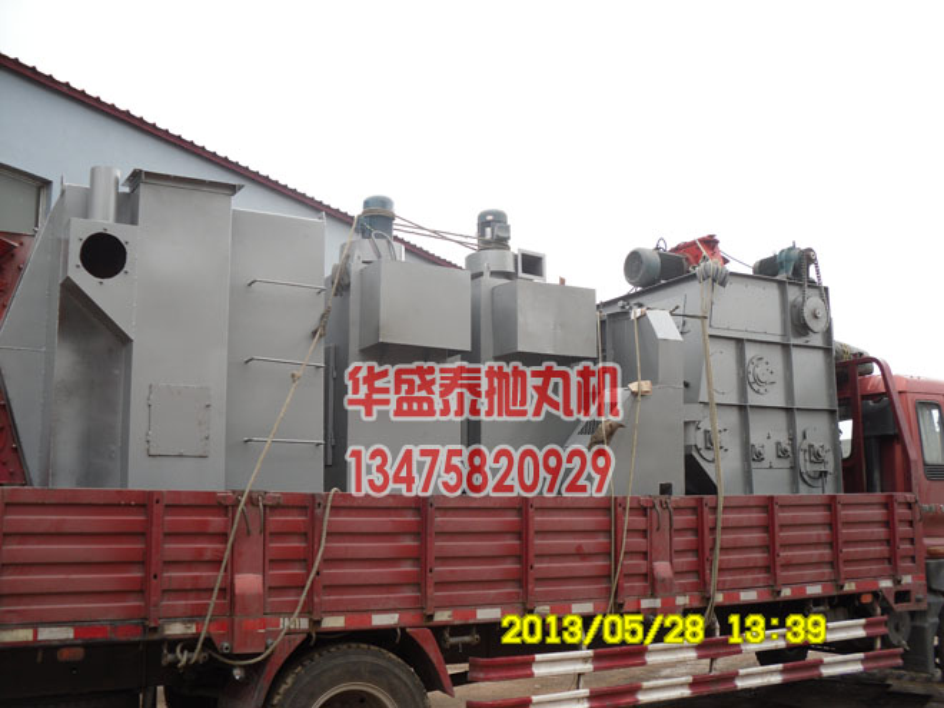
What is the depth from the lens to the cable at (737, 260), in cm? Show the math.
Opposite edges: (721, 252), (753, 268)
True span parallel to the image plane ~ 29.6 cm
Span in the image = sqrt((753 - 721)**2 + (268 - 252)**2) = 36 px
Focal length ~ 960 px
Distance = focal length * true span / span in the image = 960 * 29.6 / 36 = 789.3 cm
